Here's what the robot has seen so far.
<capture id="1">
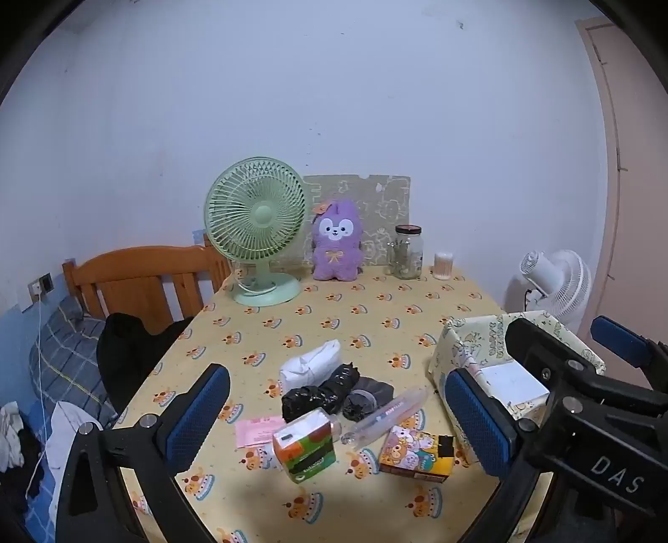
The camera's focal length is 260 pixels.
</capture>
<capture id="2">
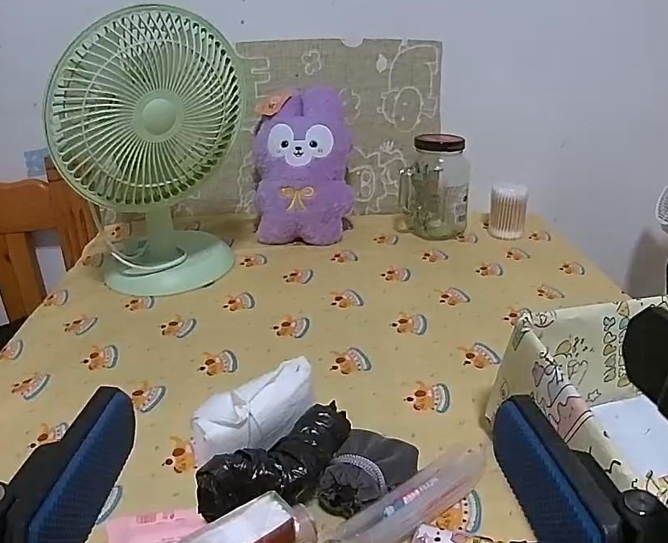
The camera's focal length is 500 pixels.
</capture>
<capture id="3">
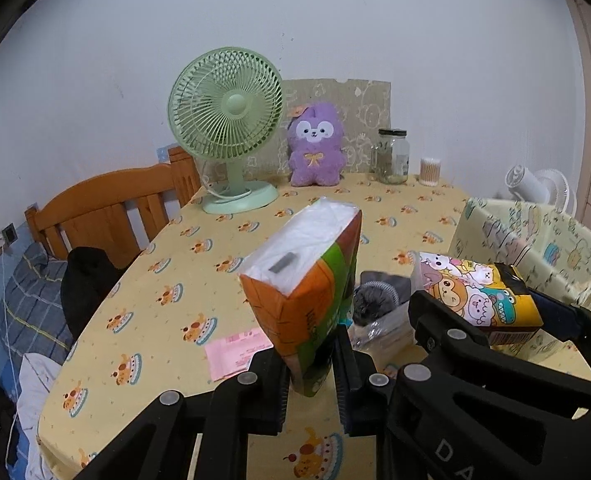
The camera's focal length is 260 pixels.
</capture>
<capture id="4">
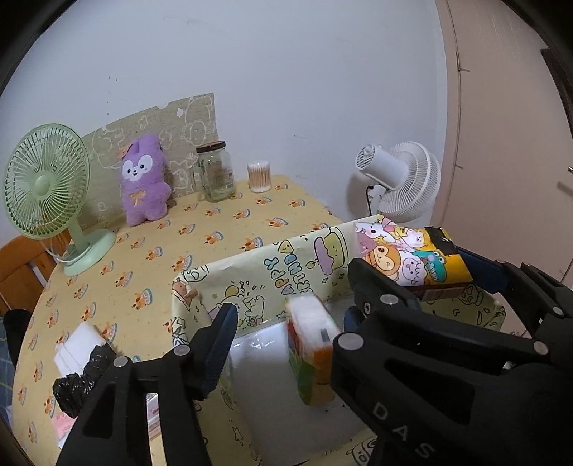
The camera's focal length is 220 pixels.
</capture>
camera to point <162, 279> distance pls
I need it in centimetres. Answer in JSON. {"value_cm": 29.2}
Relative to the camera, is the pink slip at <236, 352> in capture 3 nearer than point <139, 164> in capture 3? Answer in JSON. {"value": true}
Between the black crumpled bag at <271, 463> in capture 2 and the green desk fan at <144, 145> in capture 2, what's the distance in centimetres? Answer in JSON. {"value_cm": 32.7}
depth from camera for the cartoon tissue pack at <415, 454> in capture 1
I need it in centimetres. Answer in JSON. {"value_cm": 19.5}
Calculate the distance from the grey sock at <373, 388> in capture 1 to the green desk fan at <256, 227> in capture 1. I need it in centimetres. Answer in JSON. {"value_cm": 35.0}
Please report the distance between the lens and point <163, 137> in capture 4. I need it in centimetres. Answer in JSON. {"value_cm": 46.1}
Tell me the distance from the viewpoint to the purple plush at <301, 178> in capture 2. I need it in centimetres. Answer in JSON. {"value_cm": 65.2}
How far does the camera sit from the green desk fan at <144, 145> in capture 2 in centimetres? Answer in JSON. {"value_cm": 44.3}
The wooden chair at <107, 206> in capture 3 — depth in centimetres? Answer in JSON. {"value_cm": 69.5}
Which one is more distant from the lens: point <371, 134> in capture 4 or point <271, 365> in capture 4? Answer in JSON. {"value": "point <371, 134> in capture 4"}
